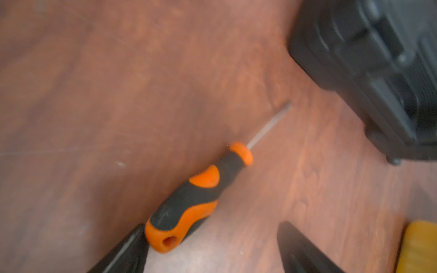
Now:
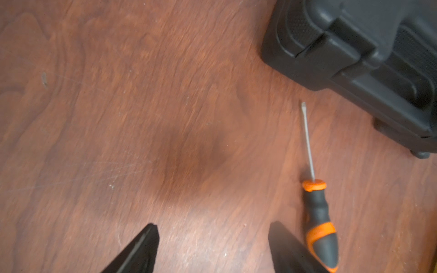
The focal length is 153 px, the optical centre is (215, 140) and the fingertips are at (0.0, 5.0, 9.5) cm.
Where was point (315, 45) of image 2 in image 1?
[357, 38]
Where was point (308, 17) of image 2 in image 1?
[361, 8]
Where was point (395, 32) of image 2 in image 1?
[416, 43]
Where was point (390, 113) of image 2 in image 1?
[390, 119]
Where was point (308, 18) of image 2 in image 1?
[361, 9]
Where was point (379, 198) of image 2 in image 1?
[365, 198]
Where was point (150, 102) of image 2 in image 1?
[178, 70]
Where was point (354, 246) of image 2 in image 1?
[347, 243]
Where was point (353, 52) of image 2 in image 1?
[387, 52]
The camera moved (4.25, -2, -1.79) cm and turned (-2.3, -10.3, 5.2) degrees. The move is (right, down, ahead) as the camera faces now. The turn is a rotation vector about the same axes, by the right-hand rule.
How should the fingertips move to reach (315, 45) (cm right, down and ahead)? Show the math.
Match in image 1: (357, 38)
Lens distortion: small
With the camera's turn undone = (357, 38) rotated by (2.3, 10.3, -5.2) degrees = (412, -12)
Parallax in x = 412 − 315 = 97 px
Pixels from centre = 412 − 215 = 197 px
Depth = (focal length × move right − pixels from centre × move ahead) ÷ parallax = (153 × 4.25 − 197 × (-1.79)) ÷ 97 = (650.25 − (-352.63)) ÷ 97 = 1002.88 ÷ 97 = 10.3 cm
Right of the camera ≈ 6.8 cm
Down from the camera ≈ -6.0 cm
Offset = (right, down, depth) − fingertips = (6.8, -6.0, 10.3) − (0.0, 5.0, 9.5) = (6.8, -11.0, 0.8) cm
If I closed now, would that point be between the fingertips? no
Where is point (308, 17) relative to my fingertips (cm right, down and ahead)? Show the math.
Match in image 1: (361, 8)
Lens distortion: small
With the camera's turn undone = (361, 8) rotated by (2.3, 10.3, -5.2) degrees = (416, -53)
Parallax in x = 416 − 308 = 108 px
Pixels from centre = 416 − 215 = 201 px
Depth = (focal length × move right − pixels from centre × move ahead) ÷ parallax = (153 × 4.25 − 201 × (-1.79)) ÷ 108 = (650.25 − (-359.79)) ÷ 108 = 1010.04 ÷ 108 = 9.4 cm
Right of the camera ≈ 5.7 cm
Down from the camera ≈ -7.1 cm
Offset = (right, down, depth) − fingertips = (5.7, -7.1, 9.4) − (0.0, 5.0, 9.5) = (5.7, -12.1, -0.1) cm
If I closed now, would that point be between the fingertips? no
